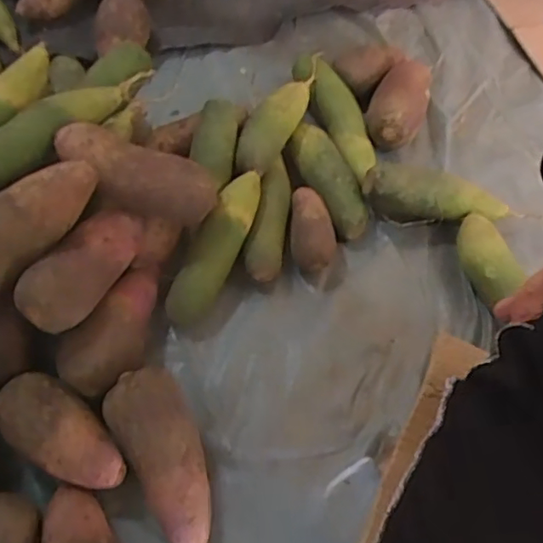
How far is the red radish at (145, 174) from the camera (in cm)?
60.8
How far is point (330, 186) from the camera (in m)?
0.71
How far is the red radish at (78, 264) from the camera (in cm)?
57.2
